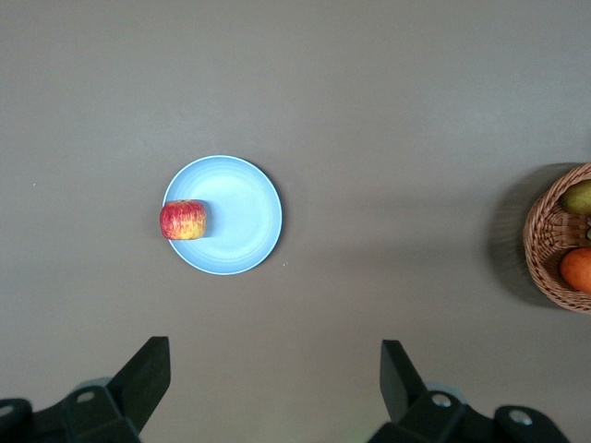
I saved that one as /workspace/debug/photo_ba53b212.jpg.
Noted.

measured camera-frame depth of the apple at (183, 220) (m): 0.55
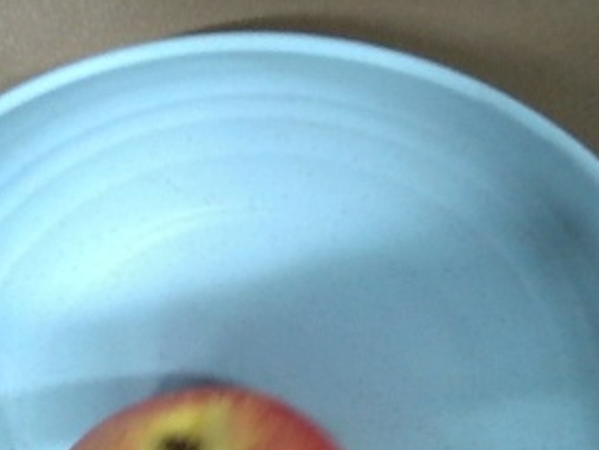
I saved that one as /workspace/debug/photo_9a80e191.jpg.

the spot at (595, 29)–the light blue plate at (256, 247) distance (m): 0.08
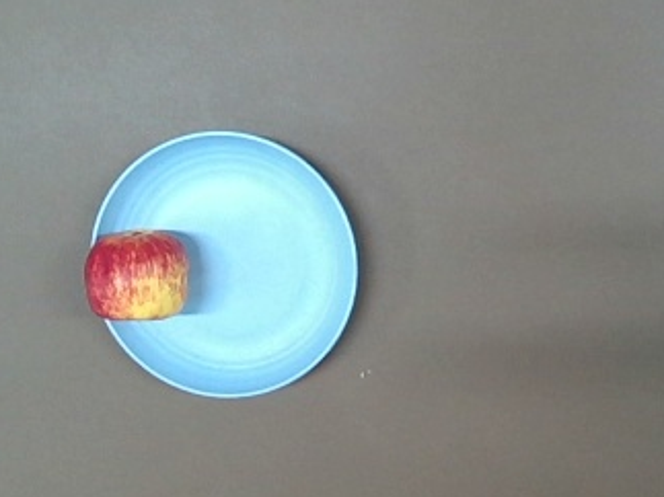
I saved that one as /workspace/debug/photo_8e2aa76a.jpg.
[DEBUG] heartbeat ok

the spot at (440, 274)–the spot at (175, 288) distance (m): 0.20
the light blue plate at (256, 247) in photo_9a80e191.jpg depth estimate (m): 0.19
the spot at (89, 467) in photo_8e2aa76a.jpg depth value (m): 0.66
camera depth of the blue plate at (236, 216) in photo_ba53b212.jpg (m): 0.61
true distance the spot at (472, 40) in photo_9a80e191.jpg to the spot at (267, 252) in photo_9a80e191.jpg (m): 0.06
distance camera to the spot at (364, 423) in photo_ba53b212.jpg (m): 0.67
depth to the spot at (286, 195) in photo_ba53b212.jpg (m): 0.61
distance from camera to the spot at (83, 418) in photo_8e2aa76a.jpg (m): 0.65
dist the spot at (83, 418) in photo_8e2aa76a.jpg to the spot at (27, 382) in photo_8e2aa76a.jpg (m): 0.05
